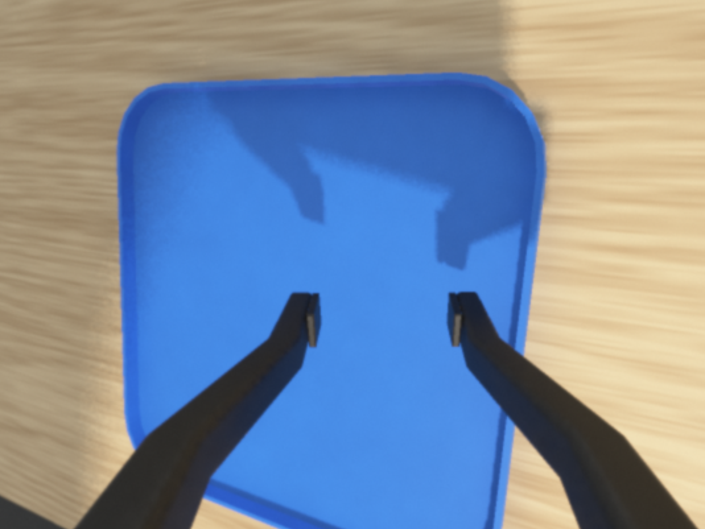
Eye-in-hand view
Of the two, the spot at pixel column 648, row 268 and the tray at column 382, row 267, which is closest to the camera? Return JSON. -> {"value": "spot at pixel column 648, row 268"}
Of the two, the spot at pixel column 99, row 388 and the spot at pixel column 613, row 230, which is closest to the camera? Return JSON. -> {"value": "spot at pixel column 613, row 230"}
what is distance between the tray at column 382, row 267 and the spot at pixel column 648, row 268
[meters] Return JSON. -> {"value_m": 0.098}
Measure how far the spot at pixel column 613, row 230 and the spot at pixel column 99, row 388 are from each other. [meters] Return JSON. -> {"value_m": 0.293}
What's the as-the-crow-flies distance from the spot at pixel column 151, row 185 to the spot at pixel column 189, row 329 in meters? Return JSON. -> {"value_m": 0.077}
I'd like the distance from the camera to the spot at pixel column 151, row 185. [meters] Return JSON. -> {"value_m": 0.250}
Could you estimate how far the spot at pixel column 202, row 334 is from the camera in meters? Return JSON. -> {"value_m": 0.247}
